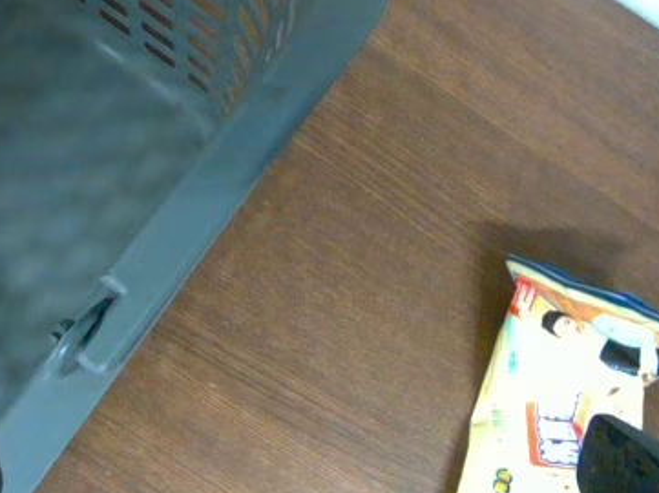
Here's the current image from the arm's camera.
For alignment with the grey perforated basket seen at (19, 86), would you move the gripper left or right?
Left
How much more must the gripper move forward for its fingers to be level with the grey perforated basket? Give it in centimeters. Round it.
33cm
